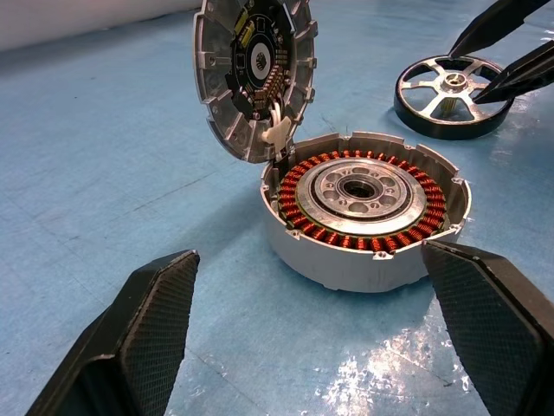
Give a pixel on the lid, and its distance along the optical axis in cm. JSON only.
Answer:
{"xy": [253, 73], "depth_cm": 14.6}

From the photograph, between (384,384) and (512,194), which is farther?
(512,194)

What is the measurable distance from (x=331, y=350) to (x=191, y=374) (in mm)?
52

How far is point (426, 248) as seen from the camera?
106mm

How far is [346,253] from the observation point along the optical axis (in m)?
0.122

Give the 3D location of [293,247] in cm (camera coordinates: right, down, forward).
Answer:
(0.6, 1.4, 13.6)

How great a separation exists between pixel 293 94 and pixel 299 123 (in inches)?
0.60

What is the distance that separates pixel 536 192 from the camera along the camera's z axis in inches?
7.68

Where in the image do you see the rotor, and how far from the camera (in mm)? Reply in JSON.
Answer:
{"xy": [450, 85], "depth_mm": 254}

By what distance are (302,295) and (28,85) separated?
1.203 feet

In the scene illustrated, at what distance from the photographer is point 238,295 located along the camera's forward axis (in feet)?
0.485

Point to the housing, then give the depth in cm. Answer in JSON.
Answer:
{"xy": [368, 209], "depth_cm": 14.7}

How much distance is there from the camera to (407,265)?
0.127 metres

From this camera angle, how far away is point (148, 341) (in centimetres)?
7.0

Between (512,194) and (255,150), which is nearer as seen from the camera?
(255,150)

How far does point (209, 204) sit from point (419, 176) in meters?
0.112

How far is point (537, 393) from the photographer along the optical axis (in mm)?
61

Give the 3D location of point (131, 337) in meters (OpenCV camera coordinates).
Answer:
(-0.028, 0.024, 0.064)

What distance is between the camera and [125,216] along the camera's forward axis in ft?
0.621

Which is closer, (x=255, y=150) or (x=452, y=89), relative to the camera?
(x=255, y=150)
